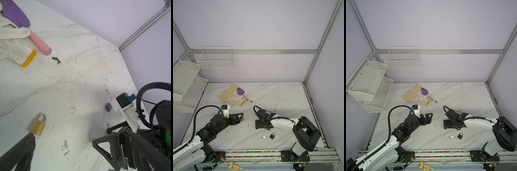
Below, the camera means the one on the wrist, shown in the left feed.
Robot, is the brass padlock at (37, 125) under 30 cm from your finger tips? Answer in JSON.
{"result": true}
